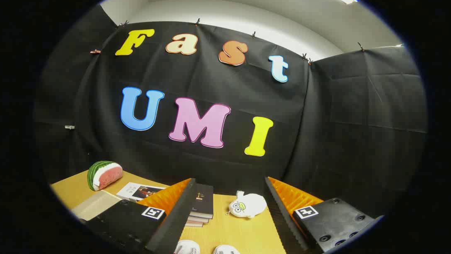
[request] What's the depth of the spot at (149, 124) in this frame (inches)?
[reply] about 30.8 in
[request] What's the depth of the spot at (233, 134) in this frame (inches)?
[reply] about 35.0 in
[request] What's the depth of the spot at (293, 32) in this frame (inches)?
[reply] about 42.4 in
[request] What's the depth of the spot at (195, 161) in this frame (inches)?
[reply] about 33.2 in
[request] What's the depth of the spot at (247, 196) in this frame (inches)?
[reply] about 22.9 in
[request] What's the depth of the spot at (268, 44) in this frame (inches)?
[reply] about 37.0 in
